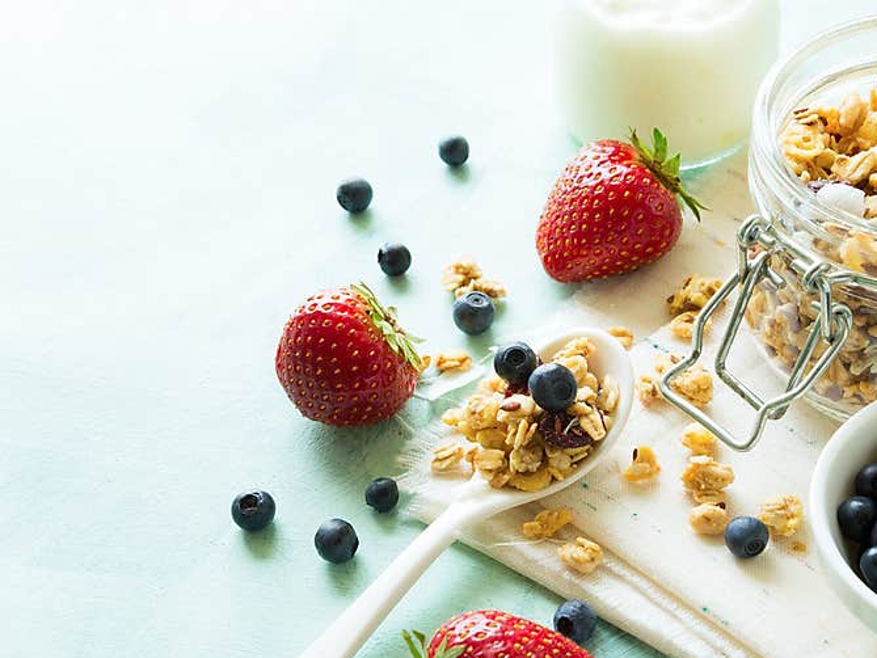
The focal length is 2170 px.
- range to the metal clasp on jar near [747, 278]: 59.4cm
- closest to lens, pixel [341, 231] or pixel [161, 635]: Pixel [161, 635]
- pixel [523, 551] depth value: 60.0cm
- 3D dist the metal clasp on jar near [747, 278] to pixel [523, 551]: 9.7cm
